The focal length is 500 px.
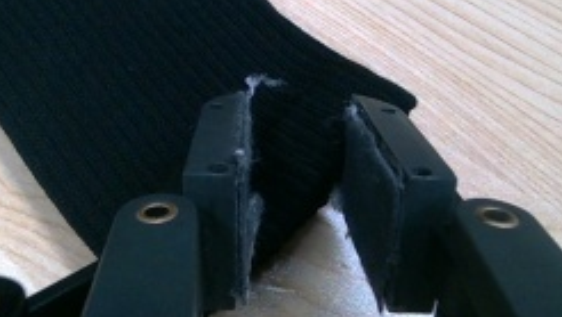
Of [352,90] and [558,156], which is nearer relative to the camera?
[352,90]

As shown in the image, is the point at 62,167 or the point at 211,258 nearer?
the point at 211,258

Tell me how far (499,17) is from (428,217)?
0.359ft

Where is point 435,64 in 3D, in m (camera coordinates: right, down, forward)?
(0.044, -0.027, 0.144)

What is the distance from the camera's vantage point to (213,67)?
0.372 ft

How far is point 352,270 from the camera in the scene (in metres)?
0.115

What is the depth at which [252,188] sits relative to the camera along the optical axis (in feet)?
0.315

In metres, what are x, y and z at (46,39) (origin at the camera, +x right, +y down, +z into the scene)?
(-0.054, -0.027, 0.110)

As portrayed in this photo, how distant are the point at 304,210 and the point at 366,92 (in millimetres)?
34

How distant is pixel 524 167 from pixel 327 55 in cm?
6.0

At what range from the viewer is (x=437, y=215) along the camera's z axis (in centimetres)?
7.3

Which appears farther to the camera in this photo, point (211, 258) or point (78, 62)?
point (78, 62)

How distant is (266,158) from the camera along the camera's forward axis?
0.102 meters

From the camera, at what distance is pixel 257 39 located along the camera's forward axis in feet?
0.396

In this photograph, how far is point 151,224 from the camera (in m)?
0.066

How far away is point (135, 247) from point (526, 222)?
5.2cm

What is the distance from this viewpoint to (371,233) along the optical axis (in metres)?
0.085

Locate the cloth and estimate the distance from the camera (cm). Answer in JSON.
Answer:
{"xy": [60, 19], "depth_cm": 11.4}
